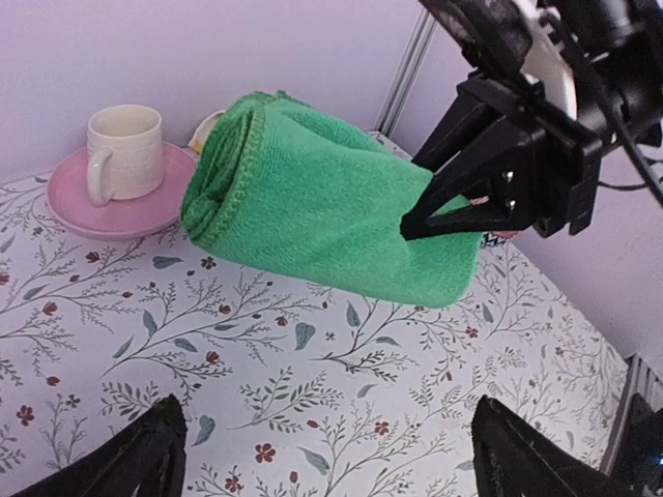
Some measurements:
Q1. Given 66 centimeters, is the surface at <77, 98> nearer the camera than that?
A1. Yep.

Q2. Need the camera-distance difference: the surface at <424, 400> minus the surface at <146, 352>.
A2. 4.6 centimeters.

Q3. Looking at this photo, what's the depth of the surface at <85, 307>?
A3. 27.1 centimeters.

